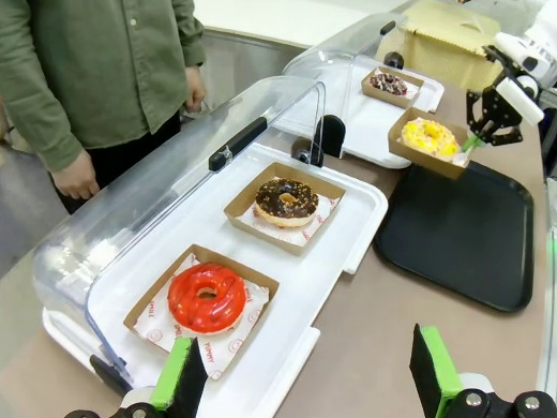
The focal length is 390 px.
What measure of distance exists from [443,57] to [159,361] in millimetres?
1665

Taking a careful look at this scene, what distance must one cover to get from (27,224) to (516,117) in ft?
6.918

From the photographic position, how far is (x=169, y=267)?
47.0 centimetres

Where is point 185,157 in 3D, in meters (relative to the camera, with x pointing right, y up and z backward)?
(-0.094, 0.053, -0.387)

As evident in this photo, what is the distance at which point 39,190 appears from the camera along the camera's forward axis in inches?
76.30

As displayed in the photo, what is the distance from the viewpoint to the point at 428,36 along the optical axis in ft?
4.948

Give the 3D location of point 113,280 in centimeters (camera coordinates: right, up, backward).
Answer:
(-21.9, -9.3, -47.6)

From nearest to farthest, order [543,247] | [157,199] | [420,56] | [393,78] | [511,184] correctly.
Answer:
[157,199]
[543,247]
[511,184]
[393,78]
[420,56]

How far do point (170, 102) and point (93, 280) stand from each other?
0.602 metres

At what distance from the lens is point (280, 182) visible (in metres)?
0.590

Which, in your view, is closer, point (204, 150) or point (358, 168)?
point (204, 150)

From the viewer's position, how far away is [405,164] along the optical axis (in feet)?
2.191

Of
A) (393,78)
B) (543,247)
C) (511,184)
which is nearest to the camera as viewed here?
(543,247)

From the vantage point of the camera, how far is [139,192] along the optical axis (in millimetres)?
347

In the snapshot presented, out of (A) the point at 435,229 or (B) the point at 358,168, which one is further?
(B) the point at 358,168

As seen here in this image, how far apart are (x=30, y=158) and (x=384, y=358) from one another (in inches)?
98.04

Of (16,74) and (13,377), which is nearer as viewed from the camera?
(13,377)

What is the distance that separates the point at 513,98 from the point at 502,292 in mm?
281

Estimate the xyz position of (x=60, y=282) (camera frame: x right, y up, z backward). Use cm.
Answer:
(-18.8, -6.2, -29.4)

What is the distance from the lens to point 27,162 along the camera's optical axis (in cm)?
211.3

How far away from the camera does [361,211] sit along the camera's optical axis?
597 mm

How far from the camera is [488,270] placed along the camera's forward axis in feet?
1.745

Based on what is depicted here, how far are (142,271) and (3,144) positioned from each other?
2591mm
